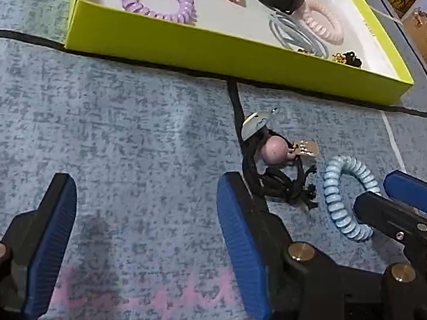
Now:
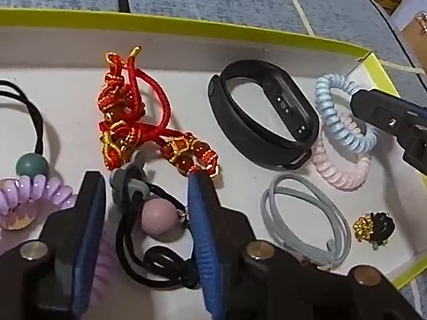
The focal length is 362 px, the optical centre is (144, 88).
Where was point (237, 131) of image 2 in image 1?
out of view
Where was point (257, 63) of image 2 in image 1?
out of view
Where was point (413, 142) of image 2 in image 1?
moved
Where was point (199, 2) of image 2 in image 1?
out of view
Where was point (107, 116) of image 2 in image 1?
out of view
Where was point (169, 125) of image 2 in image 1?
out of view
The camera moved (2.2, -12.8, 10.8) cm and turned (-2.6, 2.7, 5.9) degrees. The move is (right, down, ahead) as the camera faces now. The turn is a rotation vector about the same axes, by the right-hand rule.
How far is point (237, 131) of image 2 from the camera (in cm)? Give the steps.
Match in image 1: out of view, so can't triangulate
Depth by eye: about 16.9 cm
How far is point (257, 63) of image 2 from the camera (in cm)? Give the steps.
Match in image 1: out of view, so can't triangulate
Depth by eye: about 19.7 cm
